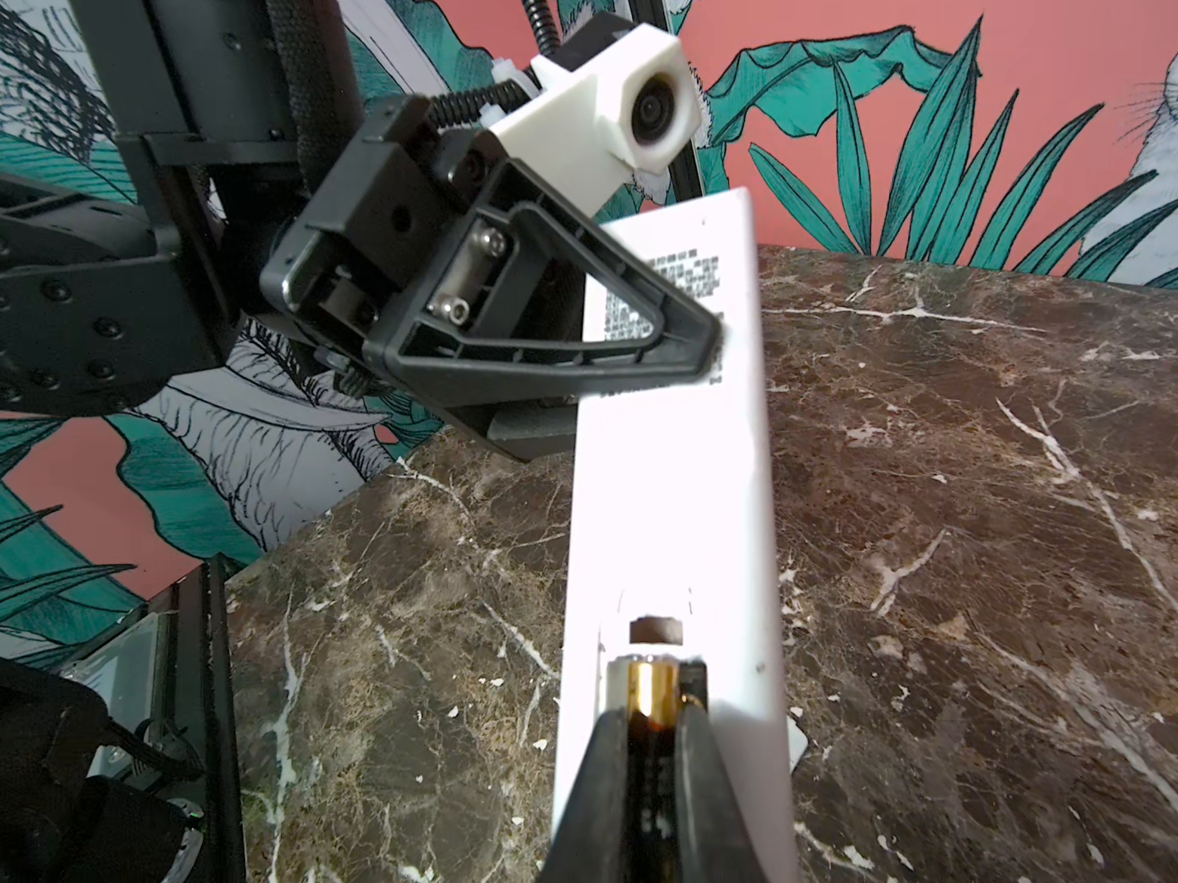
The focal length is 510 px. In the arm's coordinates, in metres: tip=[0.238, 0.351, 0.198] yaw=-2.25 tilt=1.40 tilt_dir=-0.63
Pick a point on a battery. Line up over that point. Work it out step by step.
Battery: pixel (650, 685)
Where the gripper would land: (640, 737)
Error right in the picture ≈ 0.005 m
Error up in the picture ≈ 0.002 m
Picture right, in the arm's axes = (cos(yaw), sin(yaw)) = (cos(-2.25), sin(-2.25)) = (-0.628, -0.778)
Picture up, in the arm's axes = (-sin(yaw), cos(yaw)) = (0.778, -0.628)
Move = error right × picture right + error up × picture up = 0.005 × (-0.628, -0.778) + 0.002 × (0.778, -0.628) = (-0.002, -0.005) m
Goal = tip + move = (0.238, 0.351) + (-0.002, -0.005) = (0.236, 0.346) m
Distance to move = √((-0.002)² + (-0.005)²) = 0.005 m
Lined up before moving (within 0.02 m)? 0.005 < 0.02, so yes
